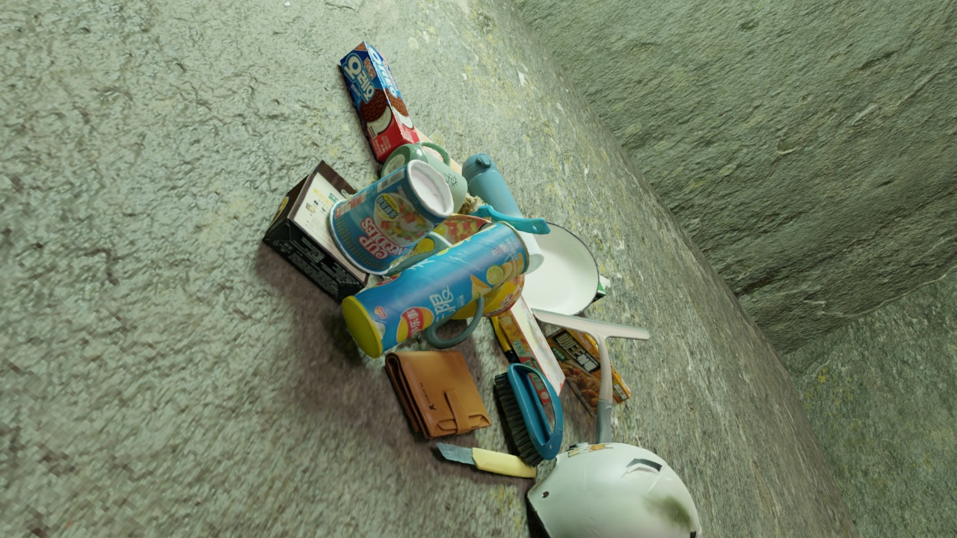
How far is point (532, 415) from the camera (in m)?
0.872
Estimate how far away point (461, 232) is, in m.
0.869
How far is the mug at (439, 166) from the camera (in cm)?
100.0
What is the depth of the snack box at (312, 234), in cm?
76.9
